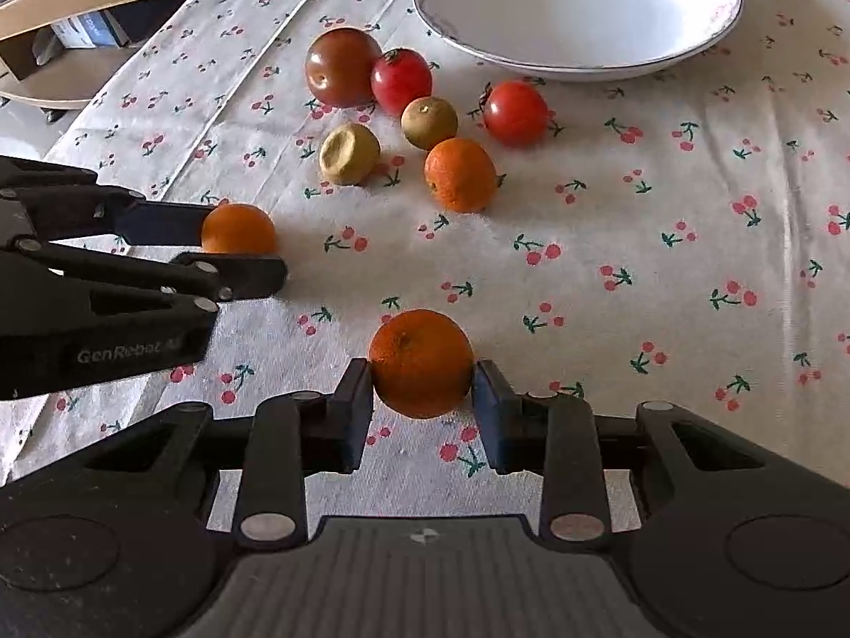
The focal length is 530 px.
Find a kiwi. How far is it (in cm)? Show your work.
Location: (429, 119)
Edge pixels: (404, 134), (453, 107)
Span in the image = √((453 - 404)² + (134 - 107)²) = 56 px
Actual span ≈ 2.5 cm
Depth = focal length · actual span / span in the image = 530 · 2.5 / 56 = 23.7 cm
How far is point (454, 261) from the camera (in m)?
0.211
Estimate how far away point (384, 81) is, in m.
0.242
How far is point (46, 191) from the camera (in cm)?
15.8
